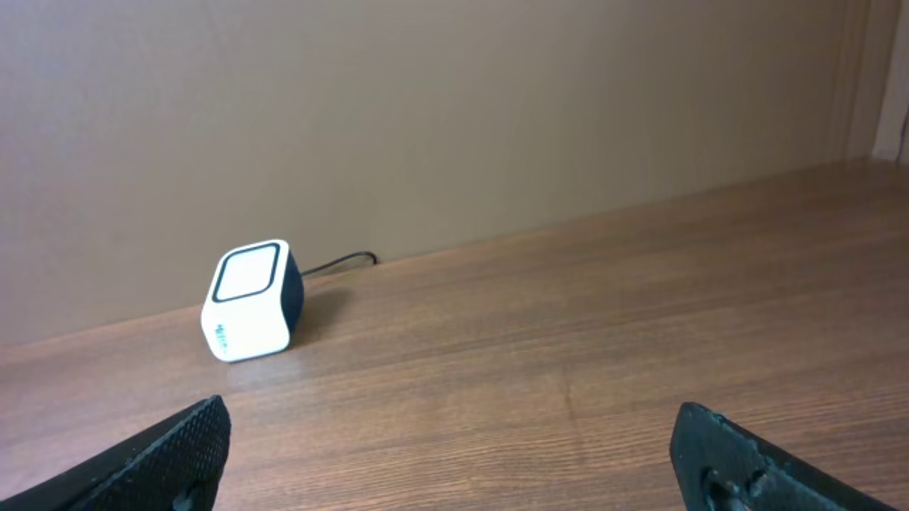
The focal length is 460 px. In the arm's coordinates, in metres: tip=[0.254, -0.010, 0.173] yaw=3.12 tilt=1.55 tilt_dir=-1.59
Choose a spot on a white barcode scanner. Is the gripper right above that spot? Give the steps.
White barcode scanner: pixel (253, 300)
Spot straight below the gripper: below the picture
Gap right in the picture ~ -0.241 m
Gap up in the picture ~ 0.342 m
Picture right, in the arm's axes = (cos(yaw), sin(yaw)) = (cos(3.12), sin(3.12)) = (-1.000, 0.022)
Picture up, in the arm's axes = (-sin(yaw), cos(yaw)) = (-0.022, -1.000)
Move = gap right * picture right + gap up * picture up = -0.241 * (-1.000, 0.022) + 0.342 * (-0.022, -1.000) = (0.233, -0.347) m
New position = tip + move = (0.254, -0.010) + (0.233, -0.347) = (0.487, -0.357) m
Distance to move = sqrt(0.233**2 + (-0.347)**2) = 0.418 m
Lined up (within 0.02 m)? 0.418 >= 0.02, so no
